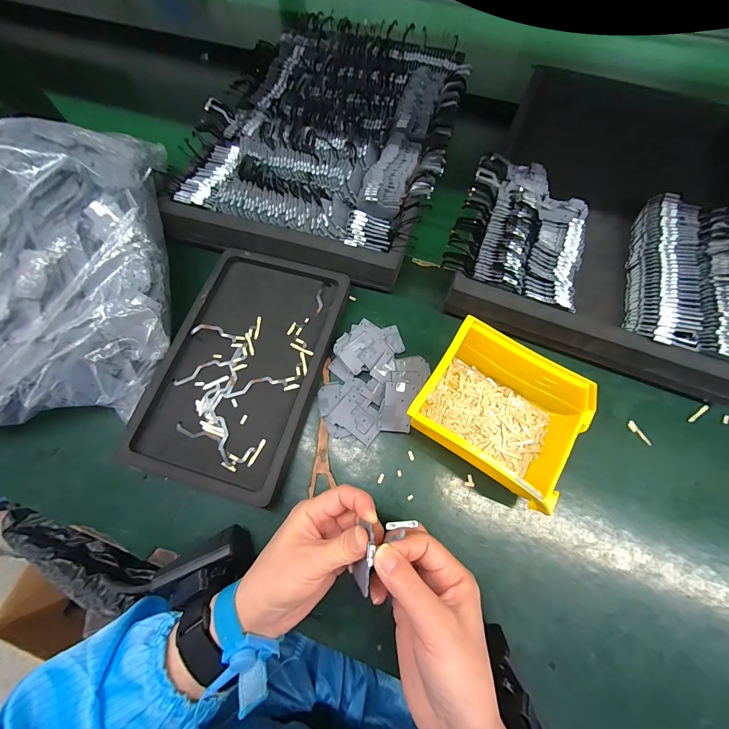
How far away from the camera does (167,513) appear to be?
0.294 meters

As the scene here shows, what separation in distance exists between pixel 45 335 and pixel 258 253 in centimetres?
21.2

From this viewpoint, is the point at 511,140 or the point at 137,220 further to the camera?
the point at 511,140

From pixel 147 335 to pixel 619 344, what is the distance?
17.92 inches

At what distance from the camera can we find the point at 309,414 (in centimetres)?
31.8

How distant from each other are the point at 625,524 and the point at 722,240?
0.306m

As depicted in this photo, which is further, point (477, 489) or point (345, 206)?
point (345, 206)

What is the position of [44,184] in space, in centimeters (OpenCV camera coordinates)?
(-29.0, -16.3, 28.6)

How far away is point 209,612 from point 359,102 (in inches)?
22.76

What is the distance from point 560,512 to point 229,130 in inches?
22.78

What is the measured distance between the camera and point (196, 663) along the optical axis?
0.720ft

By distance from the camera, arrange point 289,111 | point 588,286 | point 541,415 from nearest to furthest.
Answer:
point 541,415, point 588,286, point 289,111

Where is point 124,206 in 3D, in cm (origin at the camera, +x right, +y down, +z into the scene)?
(-23.4, -15.4, 30.8)

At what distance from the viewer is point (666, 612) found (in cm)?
25.7

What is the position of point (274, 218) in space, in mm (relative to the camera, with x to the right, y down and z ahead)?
(-99, -161, 348)

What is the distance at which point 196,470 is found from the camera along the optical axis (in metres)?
0.294

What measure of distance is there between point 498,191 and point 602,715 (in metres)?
0.479

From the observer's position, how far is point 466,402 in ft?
1.034

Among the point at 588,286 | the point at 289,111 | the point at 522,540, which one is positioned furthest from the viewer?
the point at 289,111

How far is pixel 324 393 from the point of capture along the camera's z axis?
0.324 meters

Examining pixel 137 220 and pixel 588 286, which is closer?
pixel 137 220

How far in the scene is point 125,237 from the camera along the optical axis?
30.6 cm

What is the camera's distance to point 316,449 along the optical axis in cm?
31.0
